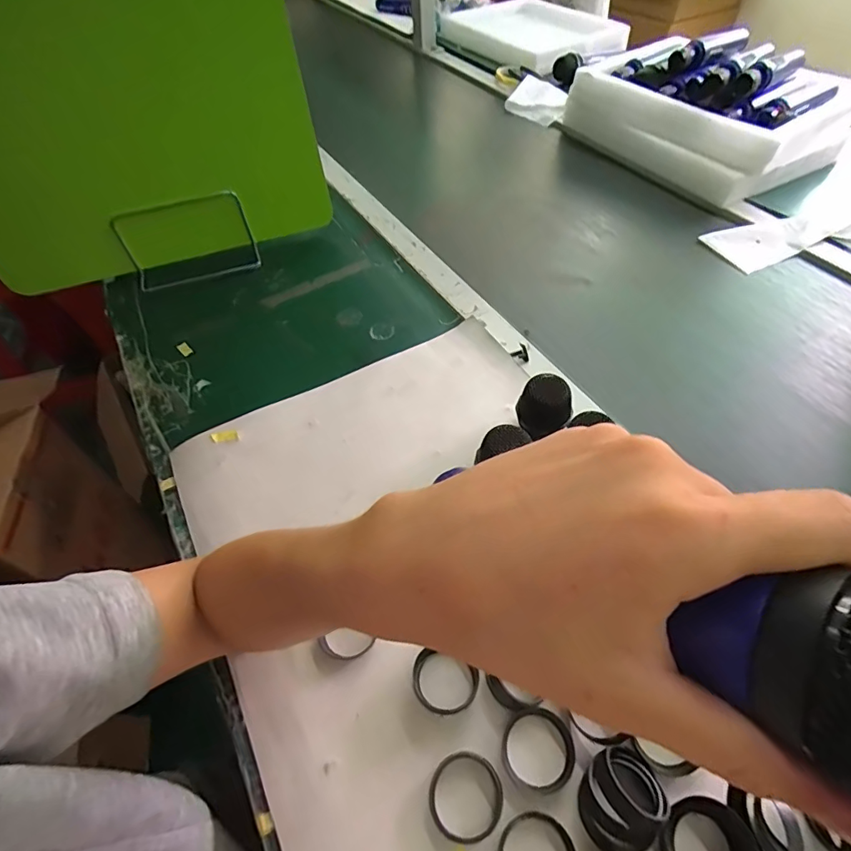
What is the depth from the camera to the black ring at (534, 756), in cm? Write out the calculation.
Opposite edges: (539, 706), (539, 794)
Real size across the line of sight: about 5.5 cm
Apparent size = 794 - 706 = 88 px
Focal length: about 470 px
Depth = focal length * real size / apparent size = 470 * 5.5 / 88 = 29.4 cm
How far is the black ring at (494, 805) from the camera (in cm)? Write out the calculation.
Opposite edges: (466, 751), (466, 845)
Real size across the line of sight: about 5.7 cm
Apparent size = 845 - 751 = 94 px
Depth = focal length * real size / apparent size = 470 * 5.7 / 94 = 28.5 cm
